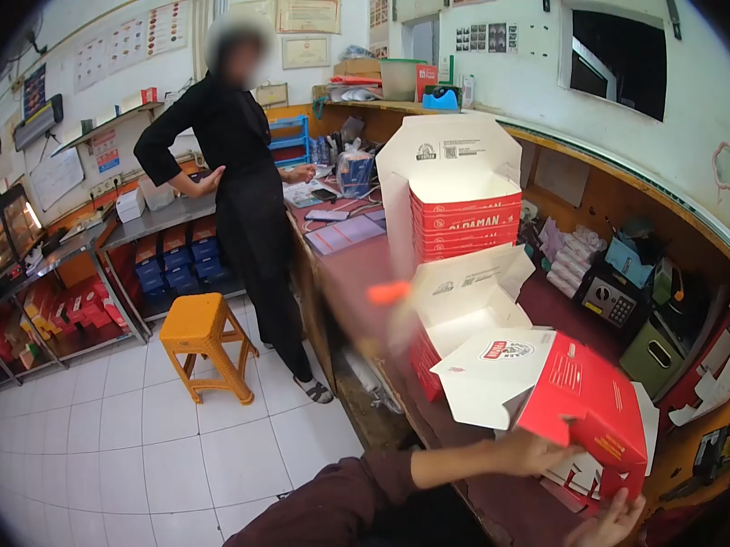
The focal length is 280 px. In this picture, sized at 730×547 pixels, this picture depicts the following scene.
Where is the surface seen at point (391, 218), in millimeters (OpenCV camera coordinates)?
(50, -106, 529)

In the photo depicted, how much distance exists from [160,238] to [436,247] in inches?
74.96

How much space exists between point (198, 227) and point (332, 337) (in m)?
1.232

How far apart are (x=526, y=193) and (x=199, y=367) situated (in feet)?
6.119

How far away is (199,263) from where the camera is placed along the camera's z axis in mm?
1633

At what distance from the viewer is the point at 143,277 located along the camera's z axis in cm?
149.6

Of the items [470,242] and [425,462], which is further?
[470,242]

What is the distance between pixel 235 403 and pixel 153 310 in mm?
1048

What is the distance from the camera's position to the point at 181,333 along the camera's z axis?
983 mm

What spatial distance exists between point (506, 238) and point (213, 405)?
4.944 feet

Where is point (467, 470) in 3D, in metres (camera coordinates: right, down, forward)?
(0.116, 0.220, 0.242)

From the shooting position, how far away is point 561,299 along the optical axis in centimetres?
68.0

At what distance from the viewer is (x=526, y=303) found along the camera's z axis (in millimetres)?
689

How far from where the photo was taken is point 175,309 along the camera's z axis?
106.2cm

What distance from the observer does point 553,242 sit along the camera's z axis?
79.0 cm

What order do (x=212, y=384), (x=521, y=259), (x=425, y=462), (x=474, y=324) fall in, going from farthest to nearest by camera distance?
(x=212, y=384) > (x=474, y=324) > (x=521, y=259) > (x=425, y=462)

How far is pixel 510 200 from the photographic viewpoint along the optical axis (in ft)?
1.334

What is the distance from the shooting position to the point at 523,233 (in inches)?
33.54

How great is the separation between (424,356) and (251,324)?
5.149 feet

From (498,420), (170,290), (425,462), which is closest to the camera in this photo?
(498,420)

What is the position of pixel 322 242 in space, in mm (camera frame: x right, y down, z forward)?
(-135, -99, 892)

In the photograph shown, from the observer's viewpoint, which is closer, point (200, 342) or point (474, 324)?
point (474, 324)
